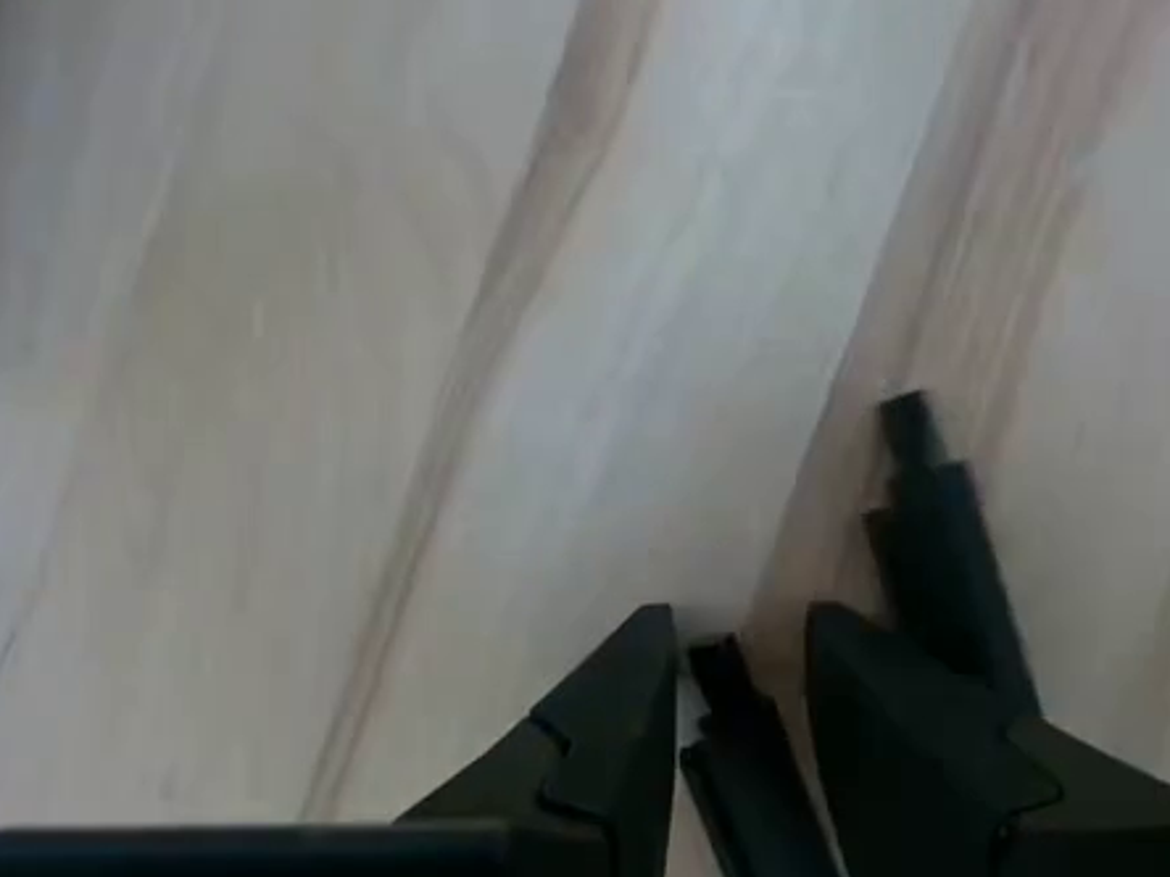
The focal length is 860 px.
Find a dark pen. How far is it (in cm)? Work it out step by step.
Location: (733, 765)
Opposite edges: (704, 823), (802, 785)
Size in the image = √((802 - 704)² + (823 - 785)²) = 105 px
Real size ≈ 1.2 cm
Distance = focal length · real size / size in the image = 860 · 1.2 / 105 = 9.8 cm
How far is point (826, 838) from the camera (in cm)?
9.4
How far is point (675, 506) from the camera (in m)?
0.097
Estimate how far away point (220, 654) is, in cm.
10.4
